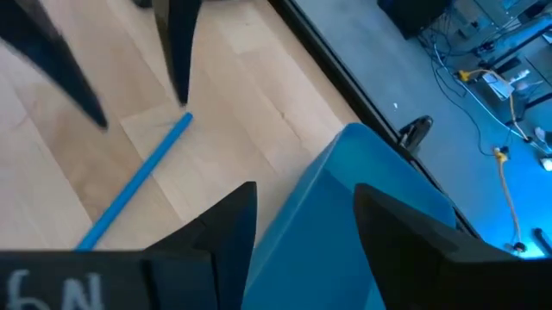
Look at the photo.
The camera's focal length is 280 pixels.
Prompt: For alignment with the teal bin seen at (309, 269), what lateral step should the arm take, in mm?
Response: 16 mm right

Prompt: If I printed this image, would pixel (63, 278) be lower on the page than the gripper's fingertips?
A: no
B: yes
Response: B

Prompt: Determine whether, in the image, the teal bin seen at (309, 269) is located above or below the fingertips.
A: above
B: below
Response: B

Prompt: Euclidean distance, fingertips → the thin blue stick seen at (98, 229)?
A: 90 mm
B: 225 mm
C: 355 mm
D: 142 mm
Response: D

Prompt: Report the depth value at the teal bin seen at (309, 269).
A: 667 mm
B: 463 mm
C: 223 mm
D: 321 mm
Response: C

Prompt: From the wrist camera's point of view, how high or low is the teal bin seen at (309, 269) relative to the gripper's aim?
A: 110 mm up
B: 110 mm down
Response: B

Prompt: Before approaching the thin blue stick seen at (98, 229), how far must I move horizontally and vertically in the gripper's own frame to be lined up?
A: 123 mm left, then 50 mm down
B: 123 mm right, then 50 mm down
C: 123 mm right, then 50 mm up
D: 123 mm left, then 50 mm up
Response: A

